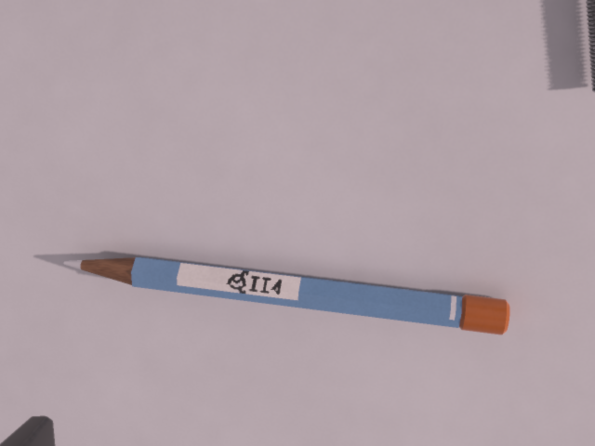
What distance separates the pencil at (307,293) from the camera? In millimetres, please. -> 214 millimeters
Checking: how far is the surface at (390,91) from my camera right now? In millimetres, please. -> 193 millimeters
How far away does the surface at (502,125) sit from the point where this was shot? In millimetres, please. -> 193 millimeters
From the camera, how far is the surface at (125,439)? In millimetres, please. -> 265 millimeters
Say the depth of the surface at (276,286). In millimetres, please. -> 216 millimeters
